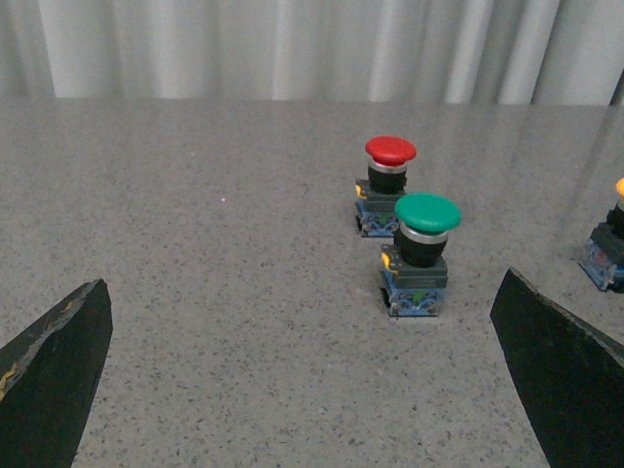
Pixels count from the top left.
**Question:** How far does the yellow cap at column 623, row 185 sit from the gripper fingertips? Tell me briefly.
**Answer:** 32 cm from the fingertips.

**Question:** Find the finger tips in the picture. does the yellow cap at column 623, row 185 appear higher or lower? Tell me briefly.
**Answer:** In the picture, the yellow cap at column 623, row 185 appears higher than the finger tips.

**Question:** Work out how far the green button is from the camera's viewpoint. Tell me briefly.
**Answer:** 28 cm.

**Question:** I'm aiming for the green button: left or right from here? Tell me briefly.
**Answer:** Confirmed: right.

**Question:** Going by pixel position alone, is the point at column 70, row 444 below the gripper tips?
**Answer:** Yes.

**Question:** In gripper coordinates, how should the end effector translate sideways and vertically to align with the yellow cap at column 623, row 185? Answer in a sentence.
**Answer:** Go 24 cm to the right and 8 cm down.

